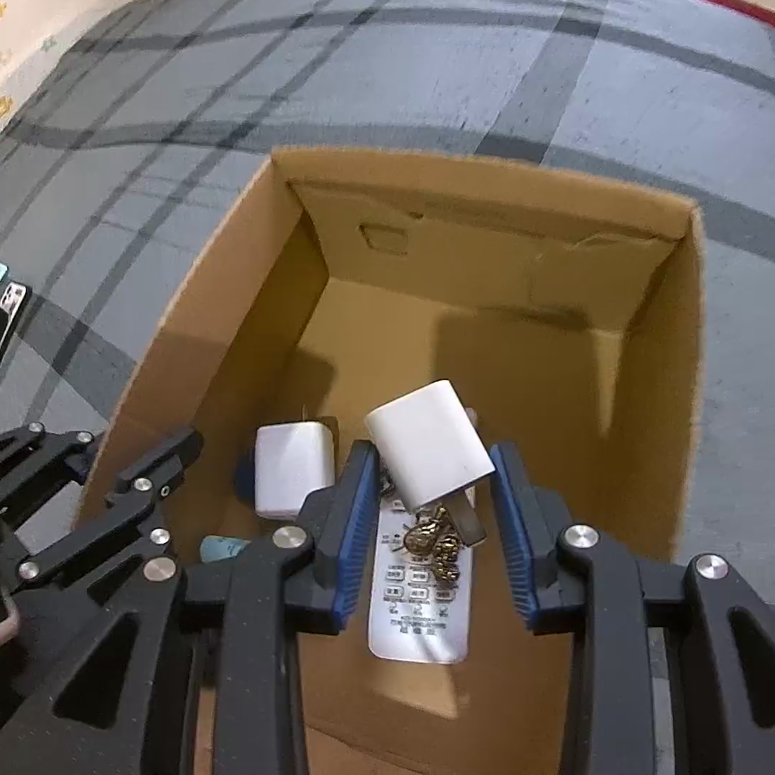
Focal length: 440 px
Please check if the tilted white adapter's width goes beyond 12 mm. True or false? Answer: True.
Compare the remote control with the tilted white adapter: which one is closer to the camera? Answer: The tilted white adapter.
